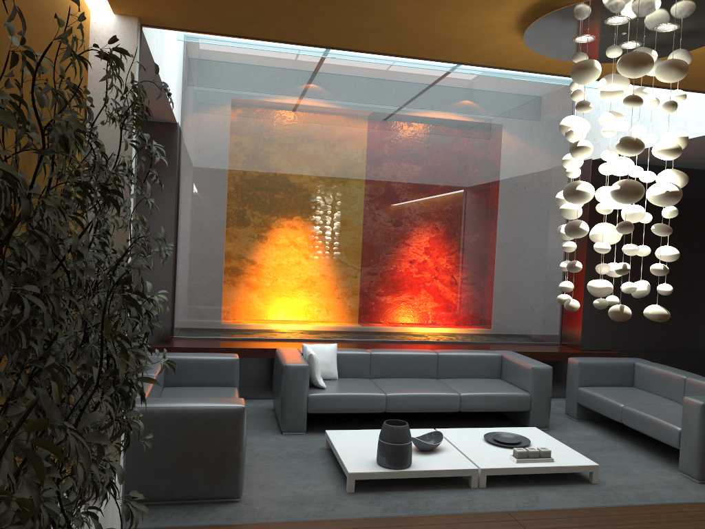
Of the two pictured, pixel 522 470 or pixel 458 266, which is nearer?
pixel 522 470

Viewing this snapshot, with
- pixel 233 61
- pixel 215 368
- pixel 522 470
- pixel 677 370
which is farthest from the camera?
pixel 233 61

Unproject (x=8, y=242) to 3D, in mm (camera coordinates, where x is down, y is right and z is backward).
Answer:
(-52, -823, -1460)

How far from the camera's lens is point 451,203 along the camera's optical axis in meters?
7.76

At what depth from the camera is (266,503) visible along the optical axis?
4.14 metres

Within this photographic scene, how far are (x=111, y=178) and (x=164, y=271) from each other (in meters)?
4.07

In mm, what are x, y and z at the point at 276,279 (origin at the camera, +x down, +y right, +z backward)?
(178, -913, -7328)

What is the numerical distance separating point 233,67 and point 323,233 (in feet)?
7.26

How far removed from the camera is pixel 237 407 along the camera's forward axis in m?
4.12

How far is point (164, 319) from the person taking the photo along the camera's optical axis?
6611mm

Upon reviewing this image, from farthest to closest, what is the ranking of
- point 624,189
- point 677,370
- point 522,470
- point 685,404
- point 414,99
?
point 414,99 → point 677,370 → point 685,404 → point 522,470 → point 624,189

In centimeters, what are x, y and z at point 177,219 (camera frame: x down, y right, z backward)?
(-52, -202, -702)

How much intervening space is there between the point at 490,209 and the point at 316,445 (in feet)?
13.1

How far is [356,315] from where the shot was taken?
7.55m

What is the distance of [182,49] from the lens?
6.88 m

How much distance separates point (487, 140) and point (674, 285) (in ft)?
10.1

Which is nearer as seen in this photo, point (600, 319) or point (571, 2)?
point (571, 2)

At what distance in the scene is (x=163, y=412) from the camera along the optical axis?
400 centimetres

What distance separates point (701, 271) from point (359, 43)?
21.0ft

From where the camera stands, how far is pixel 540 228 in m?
8.03

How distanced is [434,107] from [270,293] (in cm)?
309

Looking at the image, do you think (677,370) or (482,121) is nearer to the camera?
(677,370)

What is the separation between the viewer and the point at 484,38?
11.6ft
